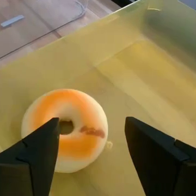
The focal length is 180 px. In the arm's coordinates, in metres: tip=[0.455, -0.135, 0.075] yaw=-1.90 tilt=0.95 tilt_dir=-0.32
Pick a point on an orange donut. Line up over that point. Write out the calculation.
Orange donut: pixel (64, 129)
Where the gripper would land: (92, 153)
Gap right in the image ≈ -0.026 m
Gap up in the image ≈ 0.027 m
Image right, in the arm's axes = (cos(yaw), sin(yaw)) = (cos(-1.90), sin(-1.90)) = (-0.323, -0.946)
Image up, in the arm's axes = (-sin(yaw), cos(yaw)) = (0.946, -0.323)
Move = gap right · image right + gap up · image up = -0.026 · (-0.323, -0.946) + 0.027 · (0.946, -0.323) = (0.034, 0.016) m
Target = tip + move = (0.455, -0.135) + (0.034, 0.016) = (0.489, -0.119) m
Length of the move = √(0.034² + 0.016²) = 0.038 m
Lined up before the move (within 0.02 m)? 0.038 ≥ 0.02, so no
